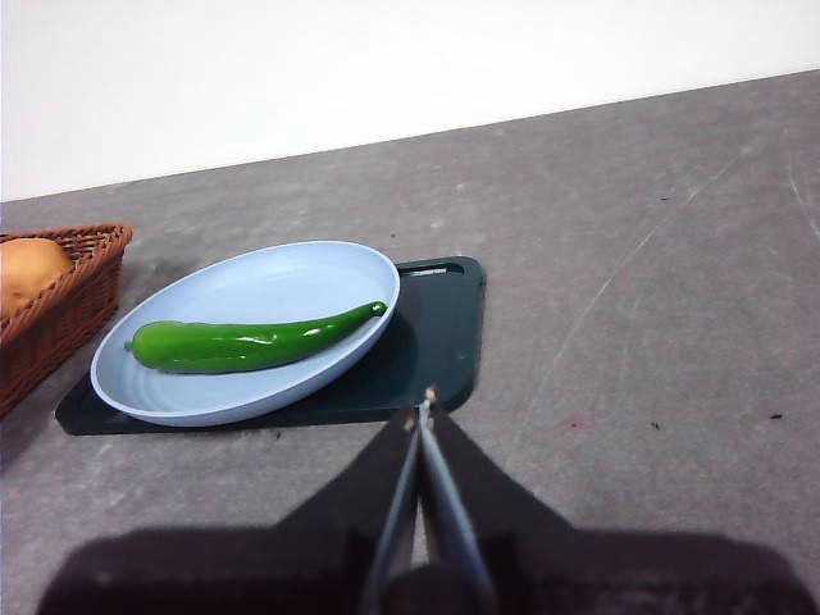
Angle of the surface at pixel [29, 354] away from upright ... 26 degrees
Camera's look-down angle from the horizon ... 32 degrees
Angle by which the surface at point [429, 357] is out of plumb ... 89 degrees
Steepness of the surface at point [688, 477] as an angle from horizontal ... 0 degrees
